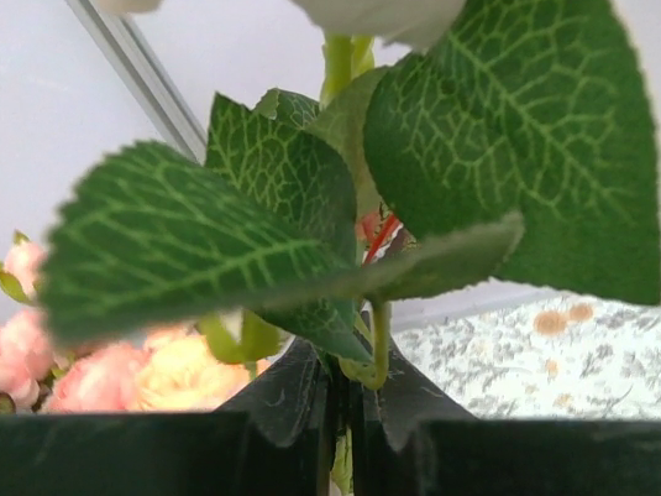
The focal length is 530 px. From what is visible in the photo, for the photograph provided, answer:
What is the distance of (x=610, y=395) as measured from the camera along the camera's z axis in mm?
572

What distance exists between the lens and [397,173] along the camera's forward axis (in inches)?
3.04

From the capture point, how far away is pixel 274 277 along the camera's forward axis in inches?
2.40

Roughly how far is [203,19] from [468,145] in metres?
0.52

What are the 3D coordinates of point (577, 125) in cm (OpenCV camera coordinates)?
(2.9, -1.4, 6.0)

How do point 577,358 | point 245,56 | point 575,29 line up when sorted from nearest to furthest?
point 575,29 → point 245,56 → point 577,358

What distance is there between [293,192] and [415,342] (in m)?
0.69

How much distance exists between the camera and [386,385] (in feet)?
0.29

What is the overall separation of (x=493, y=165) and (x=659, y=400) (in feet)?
2.00

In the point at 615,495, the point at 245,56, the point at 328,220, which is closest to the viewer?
the point at 615,495

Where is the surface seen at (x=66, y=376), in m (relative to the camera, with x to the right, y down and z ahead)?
(-0.129, 0.063, 0.263)

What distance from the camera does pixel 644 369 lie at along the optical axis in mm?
577

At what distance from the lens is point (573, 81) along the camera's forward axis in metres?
0.06

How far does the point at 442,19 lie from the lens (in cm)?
6.8

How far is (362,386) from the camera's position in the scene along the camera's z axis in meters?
0.09

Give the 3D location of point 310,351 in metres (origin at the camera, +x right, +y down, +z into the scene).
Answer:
(-0.004, 0.021, 0.106)

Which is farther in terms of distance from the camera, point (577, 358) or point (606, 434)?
point (577, 358)

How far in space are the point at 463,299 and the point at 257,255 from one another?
0.70 meters

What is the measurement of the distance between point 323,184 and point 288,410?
3.5cm

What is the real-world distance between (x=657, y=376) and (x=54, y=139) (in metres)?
0.64

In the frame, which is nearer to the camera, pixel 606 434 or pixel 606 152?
pixel 606 434

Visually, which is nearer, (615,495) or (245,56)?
(615,495)

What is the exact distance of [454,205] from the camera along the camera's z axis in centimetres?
7.1
